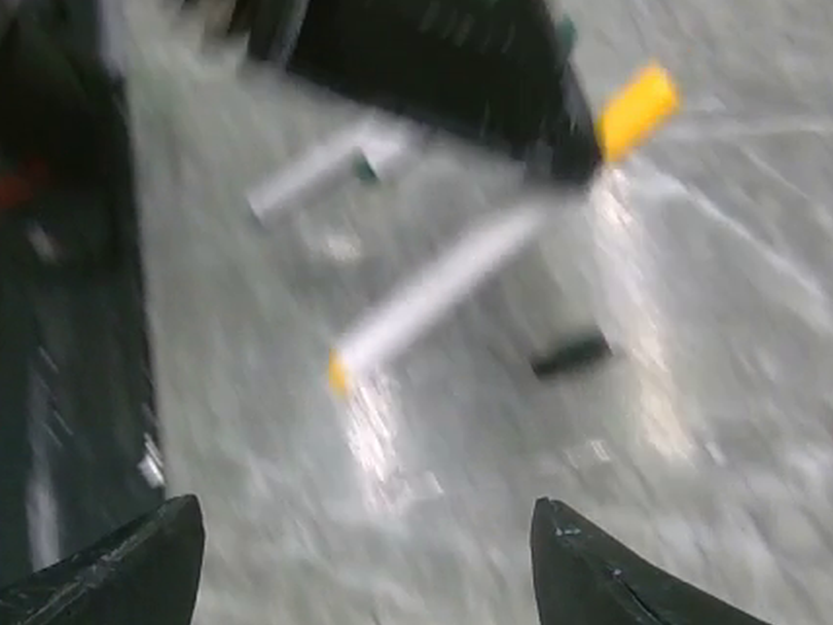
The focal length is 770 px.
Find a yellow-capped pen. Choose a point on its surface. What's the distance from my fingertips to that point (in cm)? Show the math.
Where the fingertips would meet: pixel (362, 517), depth ≈ 14.9 cm
Yellow-capped pen: pixel (645, 104), depth ≈ 18.5 cm
Ahead = object depth - fingertip depth = 18.5 - 14.9 = 3.6 cm
Right of the fingertips ≈ 6.7 cm
Down from the fingertips ≈ -9.6 cm
Total distance = √(ahead² + right² + down²) = √(3.6² + 6.7² + (-9.6)²) = 12.2 cm
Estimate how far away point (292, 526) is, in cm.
36.2
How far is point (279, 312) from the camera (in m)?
0.38
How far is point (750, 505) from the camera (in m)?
0.31
